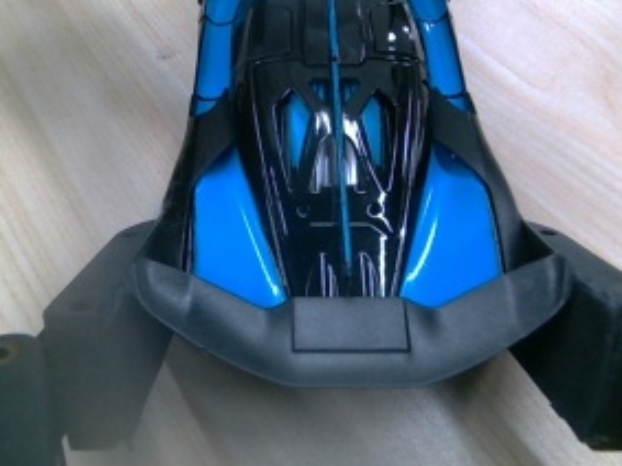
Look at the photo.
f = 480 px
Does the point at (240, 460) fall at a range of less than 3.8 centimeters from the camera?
no
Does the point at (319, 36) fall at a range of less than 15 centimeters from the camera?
yes
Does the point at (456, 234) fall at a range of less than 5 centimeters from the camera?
no
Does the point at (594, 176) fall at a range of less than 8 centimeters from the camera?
no
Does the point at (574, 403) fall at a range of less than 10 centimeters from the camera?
yes
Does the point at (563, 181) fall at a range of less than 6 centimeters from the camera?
no
